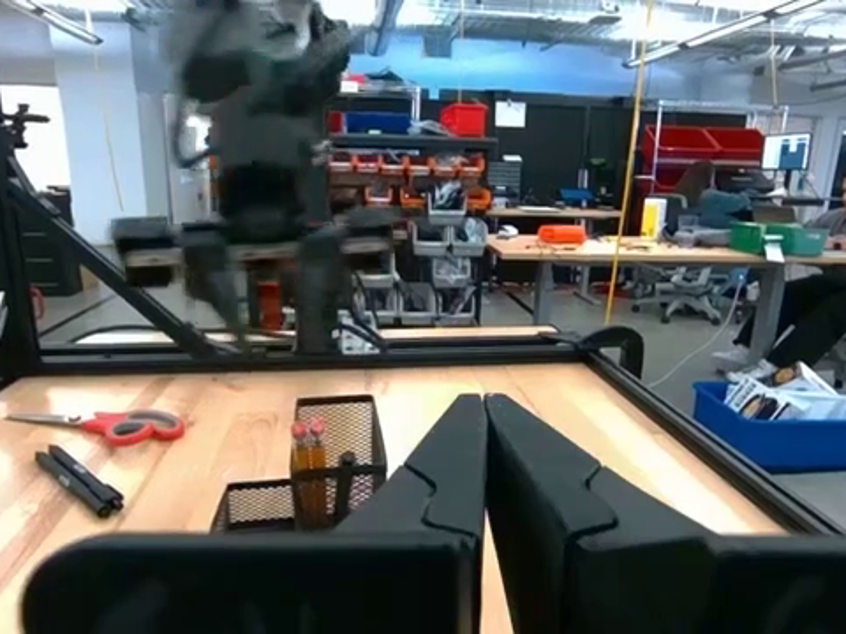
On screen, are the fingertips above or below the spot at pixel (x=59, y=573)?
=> above
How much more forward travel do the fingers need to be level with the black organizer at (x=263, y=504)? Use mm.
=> roughly 237mm
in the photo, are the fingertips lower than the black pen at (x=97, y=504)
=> nope
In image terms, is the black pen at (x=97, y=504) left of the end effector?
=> yep
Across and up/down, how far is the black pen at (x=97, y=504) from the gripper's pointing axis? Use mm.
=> left 254mm, down 223mm
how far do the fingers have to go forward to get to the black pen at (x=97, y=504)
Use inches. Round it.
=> roughly 10in
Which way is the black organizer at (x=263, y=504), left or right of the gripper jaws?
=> left
